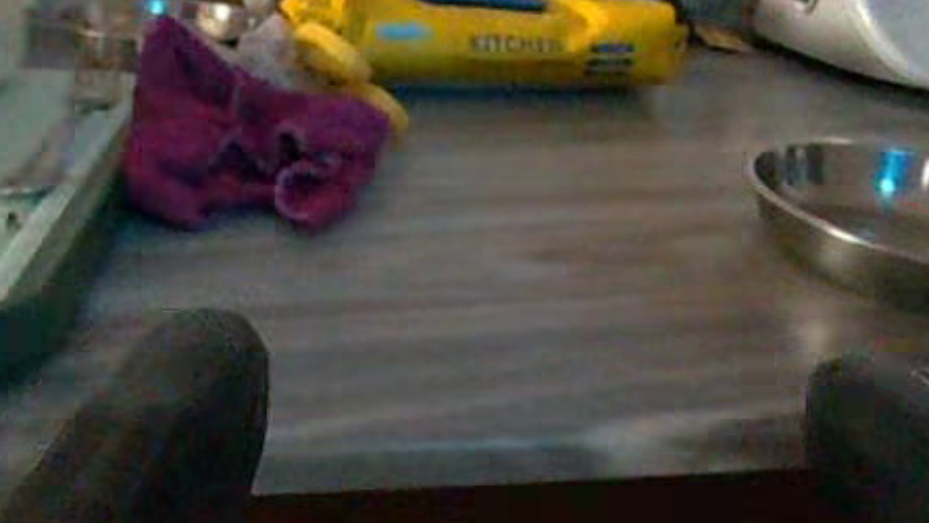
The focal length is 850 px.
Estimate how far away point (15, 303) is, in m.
0.233
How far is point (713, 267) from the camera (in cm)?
34.0
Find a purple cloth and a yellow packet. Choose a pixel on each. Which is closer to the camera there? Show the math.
Purple cloth: at (240, 140), depth ≈ 34.9 cm
Yellow packet: at (475, 30), depth ≈ 50.1 cm
Depths: 34.9 < 50.1
Closer: purple cloth
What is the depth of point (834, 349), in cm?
29.2
